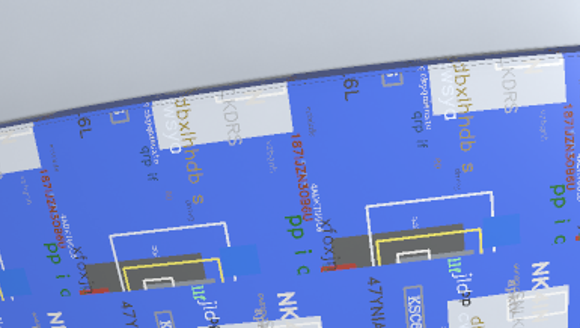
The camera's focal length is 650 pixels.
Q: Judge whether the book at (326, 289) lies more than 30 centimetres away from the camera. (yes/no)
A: No
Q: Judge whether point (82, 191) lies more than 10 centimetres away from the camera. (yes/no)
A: Yes
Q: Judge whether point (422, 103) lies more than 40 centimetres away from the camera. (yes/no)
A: No
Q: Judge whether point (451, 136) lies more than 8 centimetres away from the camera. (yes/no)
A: Yes
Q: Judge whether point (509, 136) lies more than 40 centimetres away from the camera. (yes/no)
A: No
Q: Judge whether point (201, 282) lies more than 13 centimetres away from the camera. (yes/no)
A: Yes
